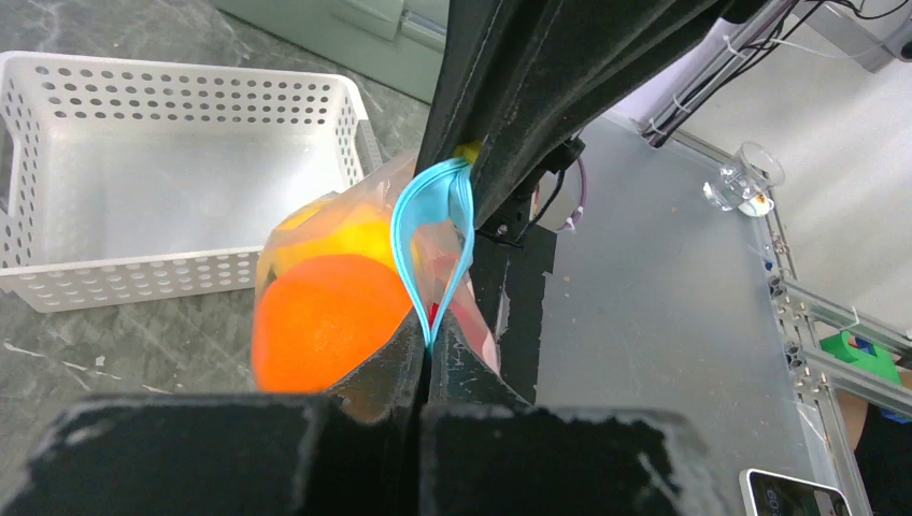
Query: Right or left — which way should the gripper go to line up with the food at (324, 324)?
Result: left
Query: With respect to the food at (324, 324), what is the relative position of the zipper at (401, 230) along the camera's left/right, up/down and forward/back axes?
Result: right: 3.3 cm; up: 3.0 cm; back: 5.2 cm
